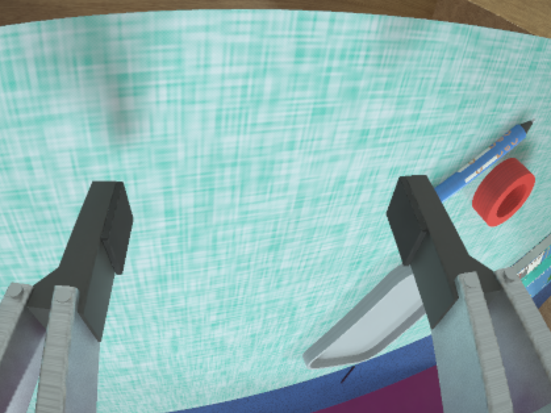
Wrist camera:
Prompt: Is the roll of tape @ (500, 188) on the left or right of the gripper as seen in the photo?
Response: right

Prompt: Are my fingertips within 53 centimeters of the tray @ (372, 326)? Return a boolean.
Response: true

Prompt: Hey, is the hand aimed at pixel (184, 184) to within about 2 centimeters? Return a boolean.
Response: false

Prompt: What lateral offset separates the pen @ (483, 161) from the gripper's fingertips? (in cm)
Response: right by 14.6 centimeters

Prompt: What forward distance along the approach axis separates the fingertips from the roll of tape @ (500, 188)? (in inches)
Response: 2.5 inches

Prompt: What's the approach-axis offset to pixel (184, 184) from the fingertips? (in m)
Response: 0.028 meters

